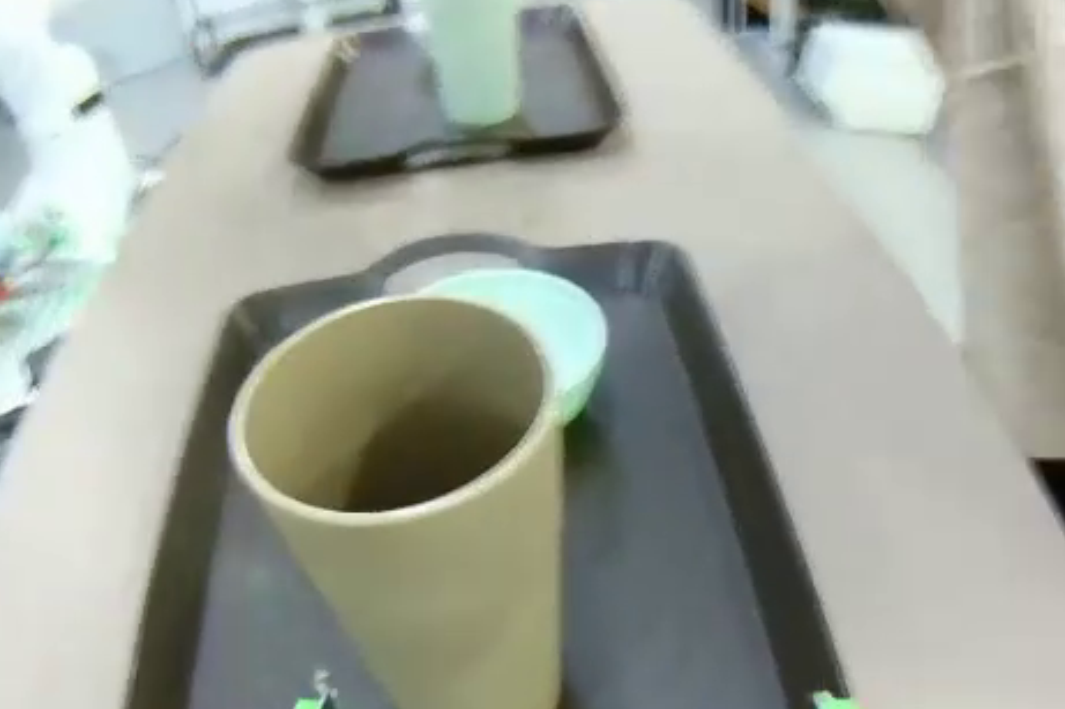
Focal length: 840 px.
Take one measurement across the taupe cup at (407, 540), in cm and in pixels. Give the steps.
Actual size ≈ 7.5 cm
Endpoints: (325, 595), (560, 439)
Size in the image = √((560 - 325)² + (595 - 439)²) = 282 px
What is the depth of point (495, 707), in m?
0.28
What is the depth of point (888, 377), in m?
0.45
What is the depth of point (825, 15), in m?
2.51
